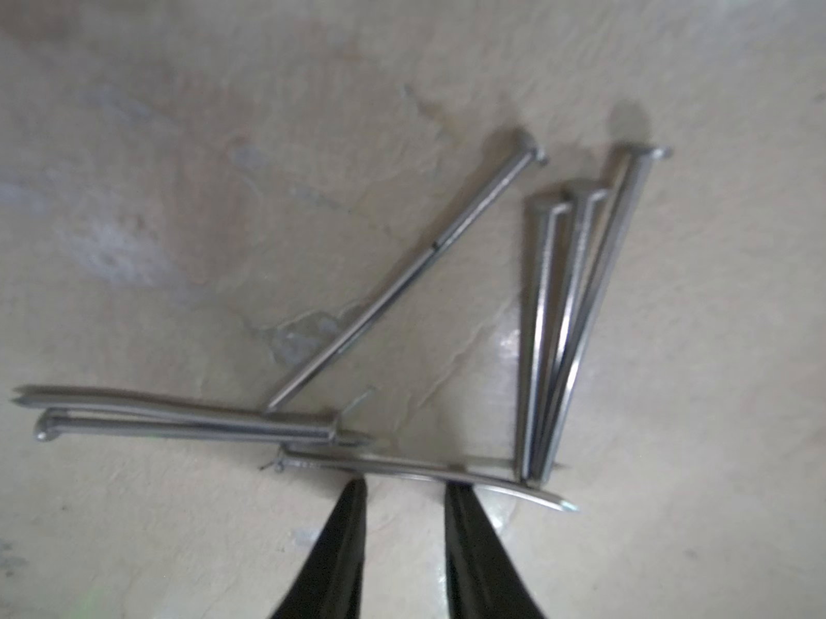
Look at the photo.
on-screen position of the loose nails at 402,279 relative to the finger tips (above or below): above
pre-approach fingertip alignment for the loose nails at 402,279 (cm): left 0.2, up 6.4
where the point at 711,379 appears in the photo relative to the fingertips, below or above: above
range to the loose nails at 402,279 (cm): 6.2
